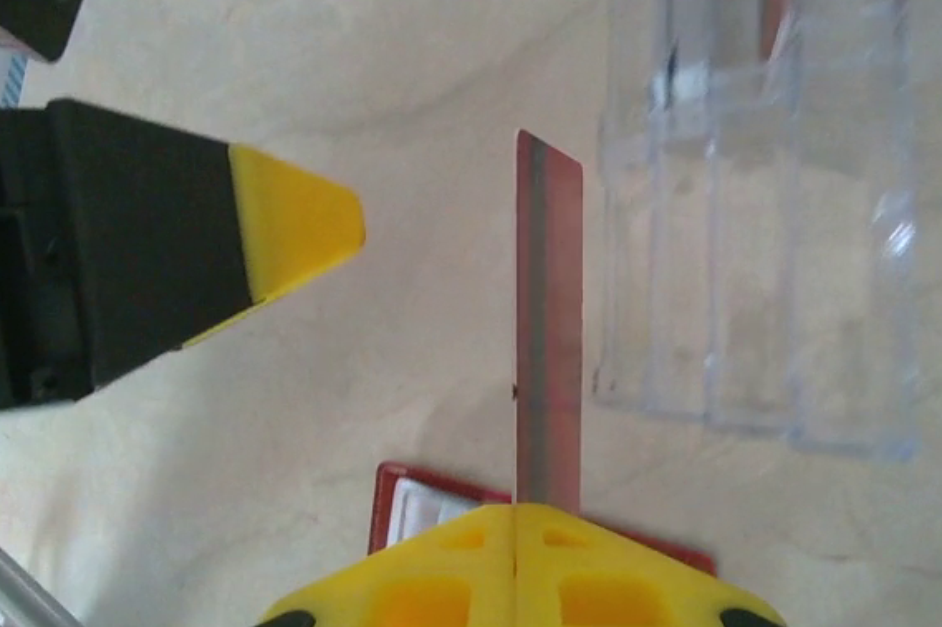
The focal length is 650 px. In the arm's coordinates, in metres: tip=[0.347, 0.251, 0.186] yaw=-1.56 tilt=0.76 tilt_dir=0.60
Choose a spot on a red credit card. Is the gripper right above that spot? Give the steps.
Red credit card: pixel (418, 498)
Spot straight below the gripper: (727, 447)
Error right in the picture ≈ -0.144 m
Error up in the picture ≈ -0.028 m
Picture right, in the arm's axes = (cos(yaw), sin(yaw)) = (cos(-1.56), sin(-1.56)) = (0.011, -1.000)
Picture up, in the arm's axes = (-sin(yaw), cos(yaw)) = (1.000, 0.011)
Move = error right × picture right + error up × picture up = -0.144 × (0.011, -1.000) + (-0.028) × (1.000, 0.011) = (-0.030, 0.144) m
Goal = tip + move = (0.347, 0.251) + (-0.030, 0.144) = (0.317, 0.395) m
Distance to move = √((-0.030)² + 0.144²) = 0.147 m
Lined up (within 0.02 m)? 0.147 ≥ 0.02, so no
